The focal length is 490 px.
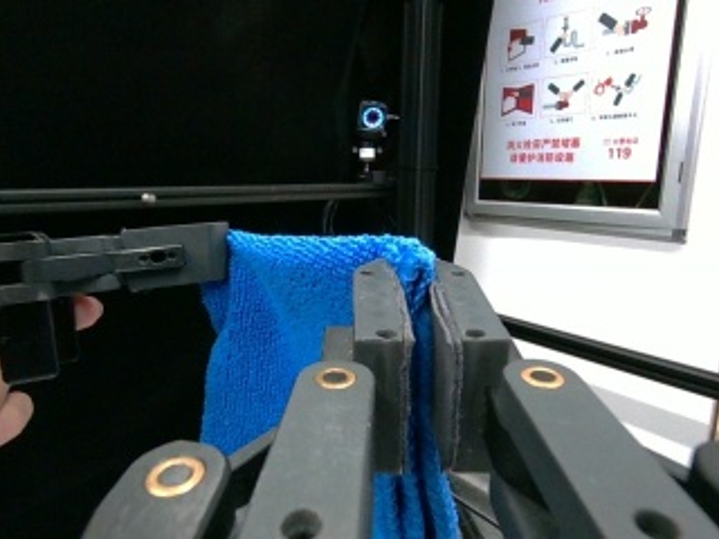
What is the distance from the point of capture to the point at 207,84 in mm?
1040

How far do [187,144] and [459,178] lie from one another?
2.278ft

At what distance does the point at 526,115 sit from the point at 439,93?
0.249m

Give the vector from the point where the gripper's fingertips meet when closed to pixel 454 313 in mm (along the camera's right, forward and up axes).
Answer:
(7, -25, 1)

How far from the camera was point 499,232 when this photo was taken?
1.435 meters

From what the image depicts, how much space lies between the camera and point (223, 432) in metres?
0.188

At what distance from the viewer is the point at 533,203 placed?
1.349m

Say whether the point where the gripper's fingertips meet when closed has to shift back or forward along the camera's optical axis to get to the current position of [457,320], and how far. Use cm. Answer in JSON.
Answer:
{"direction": "back", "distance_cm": 2.8}

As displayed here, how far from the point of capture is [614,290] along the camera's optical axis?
1.210 m

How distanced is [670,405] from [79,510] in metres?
1.398

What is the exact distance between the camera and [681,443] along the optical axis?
3.751 ft

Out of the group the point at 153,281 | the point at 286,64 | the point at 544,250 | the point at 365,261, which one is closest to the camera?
the point at 365,261

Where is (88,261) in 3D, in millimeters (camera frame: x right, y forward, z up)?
(-97, 174, 3)

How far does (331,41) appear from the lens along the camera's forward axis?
1211 millimetres

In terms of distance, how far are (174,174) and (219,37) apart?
306 mm

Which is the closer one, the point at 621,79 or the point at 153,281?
the point at 153,281

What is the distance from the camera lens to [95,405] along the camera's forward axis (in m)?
1.070

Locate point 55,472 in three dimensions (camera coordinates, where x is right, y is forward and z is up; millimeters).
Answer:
(-657, 1049, -439)

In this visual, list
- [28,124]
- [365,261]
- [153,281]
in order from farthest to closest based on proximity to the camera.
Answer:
[28,124], [153,281], [365,261]

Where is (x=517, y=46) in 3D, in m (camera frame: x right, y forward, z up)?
(0.422, 1.288, 0.595)

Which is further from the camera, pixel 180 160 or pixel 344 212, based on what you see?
pixel 344 212

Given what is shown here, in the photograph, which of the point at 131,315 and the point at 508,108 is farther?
the point at 508,108

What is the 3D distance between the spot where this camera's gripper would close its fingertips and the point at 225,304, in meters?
0.101

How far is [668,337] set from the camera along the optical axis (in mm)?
1130

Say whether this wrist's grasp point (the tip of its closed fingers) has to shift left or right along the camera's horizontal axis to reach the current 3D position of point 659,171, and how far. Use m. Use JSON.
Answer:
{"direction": "right", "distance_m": 0.676}

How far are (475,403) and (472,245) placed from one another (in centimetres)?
147.3

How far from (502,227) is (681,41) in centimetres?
60.7
